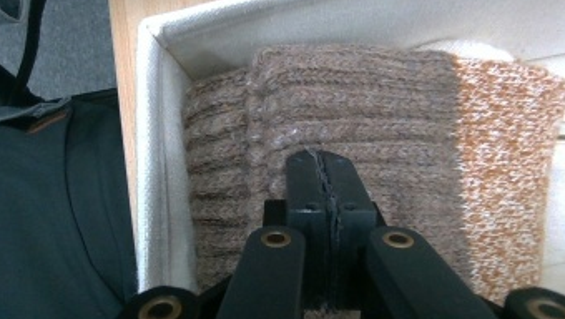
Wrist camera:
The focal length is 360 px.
Query: Check whether the distance from the camera to the spot at column 167, row 73 exceeds 7 centimetres. (Y/N)
Result: Y.
Query: how far apart the spot at column 167, row 73 and the spot at column 339, row 243
Result: 7 centimetres.
Query: In the actual world, the spot at column 286, row 42 is how far from the spot at column 472, row 200?
Result: 9 centimetres.
Query: How far back from the lens is the spot at column 472, row 200?
Result: 13 centimetres.
Query: Check which of the spot at column 501, row 183 and the spot at column 339, row 243 is farther from the camera.
Result: The spot at column 501, row 183.
Query: How far away does the spot at column 286, row 42 sit from the point where this was shot?
Result: 13 centimetres.
Query: I need to know if the spot at column 203, row 100 is closer than 30 centimetres to the camera. (Y/N)
Result: Y.
Query: Camera distance of the spot at column 456, row 87?
Result: 13 centimetres.
